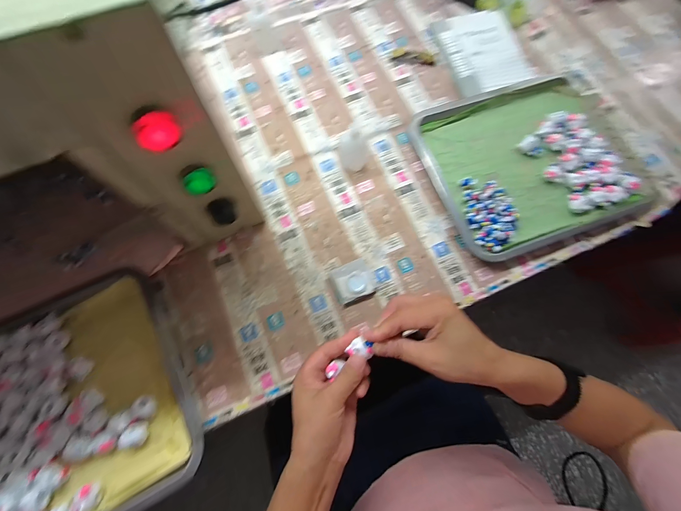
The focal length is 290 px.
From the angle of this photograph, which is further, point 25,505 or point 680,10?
point 680,10

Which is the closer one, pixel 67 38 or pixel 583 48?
pixel 67 38

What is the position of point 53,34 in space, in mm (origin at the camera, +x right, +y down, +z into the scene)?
(-144, -110, 144)

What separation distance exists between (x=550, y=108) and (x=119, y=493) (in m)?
0.781

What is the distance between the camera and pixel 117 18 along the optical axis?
0.494 feet

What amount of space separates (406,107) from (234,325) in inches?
17.24

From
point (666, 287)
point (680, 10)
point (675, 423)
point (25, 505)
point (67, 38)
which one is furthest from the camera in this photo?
point (666, 287)

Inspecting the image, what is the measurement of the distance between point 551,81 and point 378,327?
1.703 ft

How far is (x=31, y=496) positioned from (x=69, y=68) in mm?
421

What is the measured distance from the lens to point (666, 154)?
437mm

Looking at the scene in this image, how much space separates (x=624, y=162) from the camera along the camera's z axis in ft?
1.403

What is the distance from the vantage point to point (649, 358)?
98.8 cm

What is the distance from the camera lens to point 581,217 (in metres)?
0.403

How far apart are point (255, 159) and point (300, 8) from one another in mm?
324

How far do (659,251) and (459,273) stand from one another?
1123mm

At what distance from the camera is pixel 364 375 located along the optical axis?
0.294 metres

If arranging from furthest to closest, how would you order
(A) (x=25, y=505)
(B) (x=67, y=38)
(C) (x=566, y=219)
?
(C) (x=566, y=219) → (A) (x=25, y=505) → (B) (x=67, y=38)

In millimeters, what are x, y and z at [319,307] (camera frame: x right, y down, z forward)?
(-28, 69, 383)

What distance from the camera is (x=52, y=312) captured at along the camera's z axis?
362 mm

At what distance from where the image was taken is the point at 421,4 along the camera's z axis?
0.550 metres

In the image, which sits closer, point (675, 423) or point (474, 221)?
point (474, 221)

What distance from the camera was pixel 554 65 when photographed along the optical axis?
520 millimetres

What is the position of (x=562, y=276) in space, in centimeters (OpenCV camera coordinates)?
(78.8, 7.4, 102.0)
